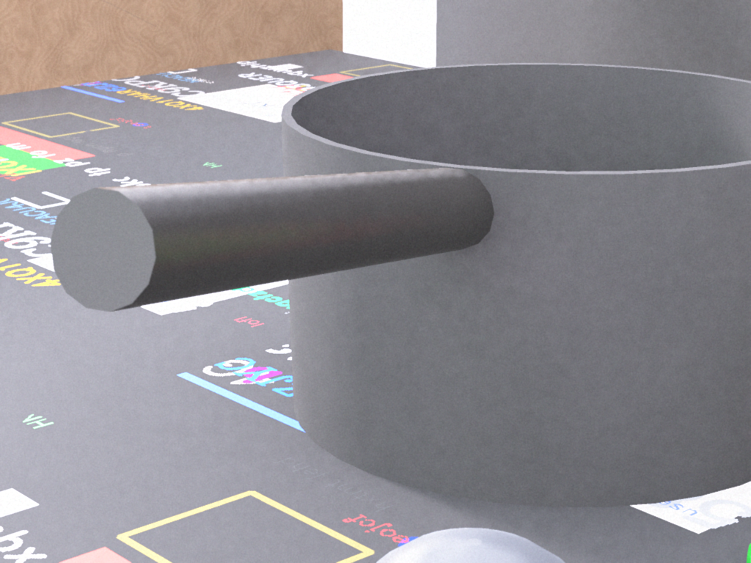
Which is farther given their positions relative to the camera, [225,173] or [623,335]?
[225,173]

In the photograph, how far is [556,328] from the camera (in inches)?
18.04

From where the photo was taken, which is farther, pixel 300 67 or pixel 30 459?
pixel 300 67

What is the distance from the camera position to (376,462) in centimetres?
49.4

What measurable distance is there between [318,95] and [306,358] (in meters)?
0.09

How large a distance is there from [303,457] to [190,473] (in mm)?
34

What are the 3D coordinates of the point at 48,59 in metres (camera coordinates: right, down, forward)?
(-0.204, -0.139, 1.073)

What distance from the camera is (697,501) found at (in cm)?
47.8

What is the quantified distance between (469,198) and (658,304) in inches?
2.45

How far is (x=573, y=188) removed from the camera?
0.45 m

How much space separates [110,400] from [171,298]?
0.24 meters

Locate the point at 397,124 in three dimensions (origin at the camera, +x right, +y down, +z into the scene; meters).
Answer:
(0.007, -0.054, 0.593)

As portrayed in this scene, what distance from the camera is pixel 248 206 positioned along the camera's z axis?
1.091 feet

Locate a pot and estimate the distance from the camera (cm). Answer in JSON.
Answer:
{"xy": [525, 292], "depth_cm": 45.7}

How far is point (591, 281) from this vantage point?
454 mm

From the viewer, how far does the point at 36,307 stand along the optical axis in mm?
647

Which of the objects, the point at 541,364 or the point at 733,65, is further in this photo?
the point at 733,65

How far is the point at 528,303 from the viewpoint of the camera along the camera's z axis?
45.7 centimetres
